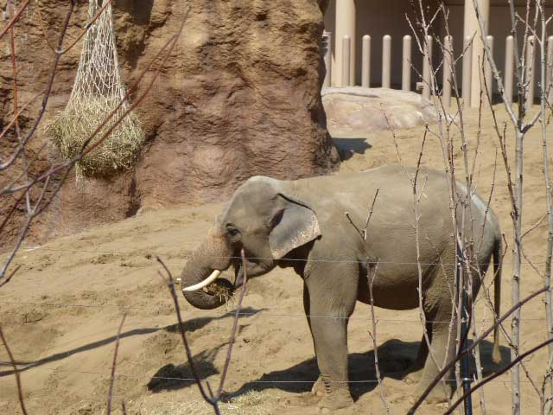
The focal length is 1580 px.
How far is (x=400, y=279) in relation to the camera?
9.36m

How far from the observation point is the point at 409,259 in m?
9.30

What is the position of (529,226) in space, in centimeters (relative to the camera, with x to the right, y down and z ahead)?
(242, 18, 1510)

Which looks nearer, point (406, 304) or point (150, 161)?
point (406, 304)

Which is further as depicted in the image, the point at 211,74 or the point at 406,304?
the point at 211,74

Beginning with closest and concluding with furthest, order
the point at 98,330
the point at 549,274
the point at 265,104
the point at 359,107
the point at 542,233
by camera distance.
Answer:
the point at 549,274, the point at 98,330, the point at 542,233, the point at 265,104, the point at 359,107

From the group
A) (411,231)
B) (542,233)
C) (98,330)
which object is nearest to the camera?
(411,231)

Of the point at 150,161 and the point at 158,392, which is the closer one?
the point at 158,392

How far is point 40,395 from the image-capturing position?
10192 millimetres

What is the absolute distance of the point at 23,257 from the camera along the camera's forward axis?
1530 centimetres

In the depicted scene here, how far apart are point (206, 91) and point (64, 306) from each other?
510 centimetres

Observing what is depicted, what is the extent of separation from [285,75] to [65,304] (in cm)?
568

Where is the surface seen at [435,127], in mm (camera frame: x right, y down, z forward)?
(2188, -1103, 21754)

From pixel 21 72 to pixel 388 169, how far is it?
7.32m

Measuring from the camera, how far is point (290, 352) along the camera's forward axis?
11.1 m

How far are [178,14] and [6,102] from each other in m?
2.20

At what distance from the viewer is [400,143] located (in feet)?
65.3

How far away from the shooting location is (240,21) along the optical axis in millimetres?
17266

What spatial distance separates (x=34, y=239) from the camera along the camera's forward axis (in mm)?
16372

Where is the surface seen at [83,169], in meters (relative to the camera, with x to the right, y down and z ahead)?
(-1.97, -0.39, 16.06)

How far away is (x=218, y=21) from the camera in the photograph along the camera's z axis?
56.5ft

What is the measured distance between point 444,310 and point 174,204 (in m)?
8.01

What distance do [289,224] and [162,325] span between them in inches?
118
